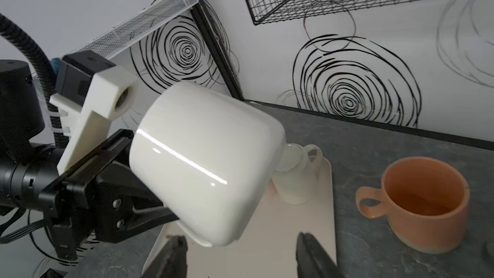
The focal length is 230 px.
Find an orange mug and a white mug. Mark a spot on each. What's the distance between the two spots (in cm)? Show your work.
Orange mug: pixel (421, 195), depth ≈ 34.6 cm
White mug: pixel (294, 176), depth ≈ 41.8 cm
Offset in the image plane ≈ 17.3 cm
Depth offset = 41.8 - 34.6 = 7.2 cm
Distance = √(offset in the image plane² + depth offset²) = √(17.3² + 7.2²) = 18.7 cm
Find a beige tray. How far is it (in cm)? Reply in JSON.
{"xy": [247, 272], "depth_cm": 40.0}
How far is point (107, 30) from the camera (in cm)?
62.9
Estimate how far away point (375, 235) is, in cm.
36.3
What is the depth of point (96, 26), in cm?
61.4
